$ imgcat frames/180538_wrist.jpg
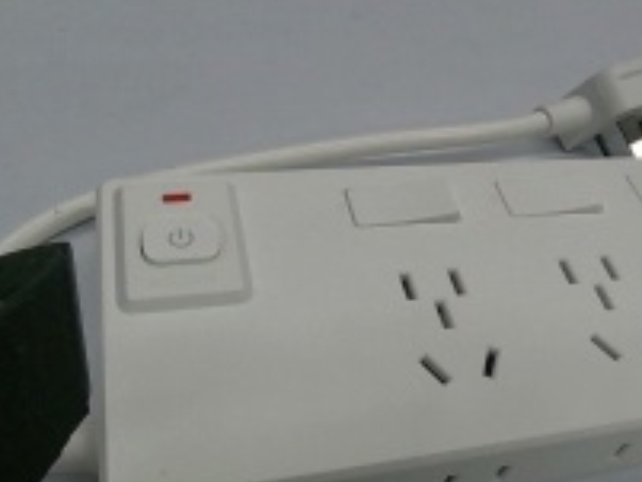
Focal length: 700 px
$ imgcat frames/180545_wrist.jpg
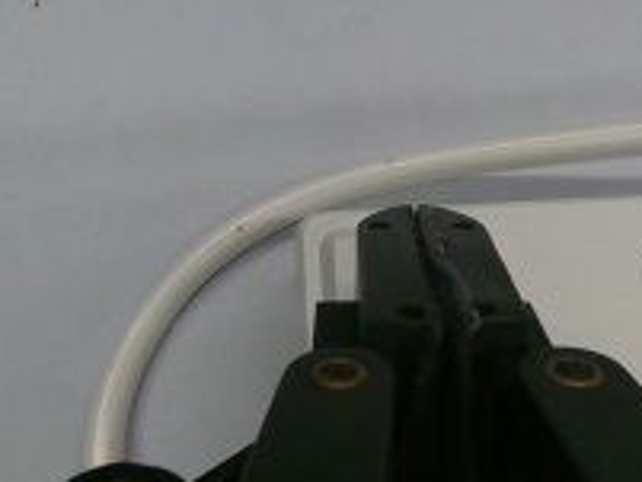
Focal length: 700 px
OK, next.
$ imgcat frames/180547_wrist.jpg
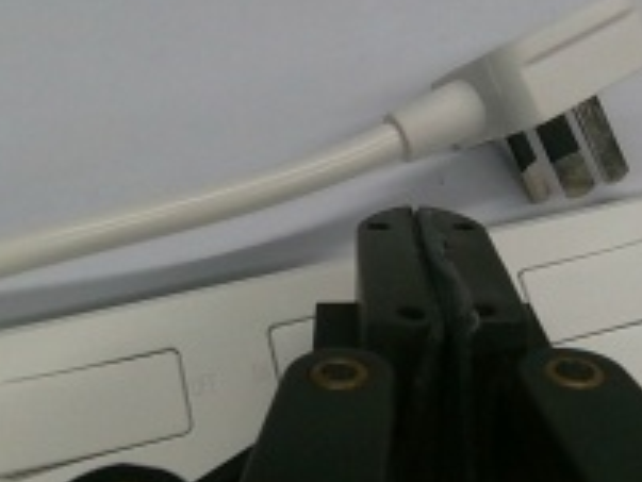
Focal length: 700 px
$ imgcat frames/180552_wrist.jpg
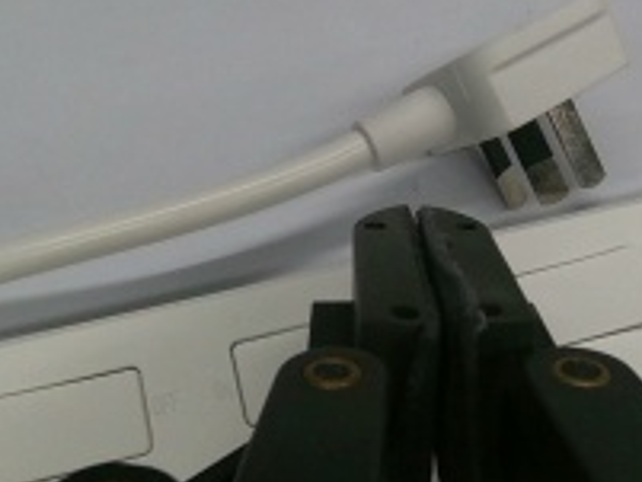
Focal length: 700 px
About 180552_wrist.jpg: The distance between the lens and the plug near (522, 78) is 5 inches.
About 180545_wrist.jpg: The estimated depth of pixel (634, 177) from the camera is 6 inches.
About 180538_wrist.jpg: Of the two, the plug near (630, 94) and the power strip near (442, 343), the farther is the plug.
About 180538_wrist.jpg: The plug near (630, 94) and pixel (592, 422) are 5 inches apart.
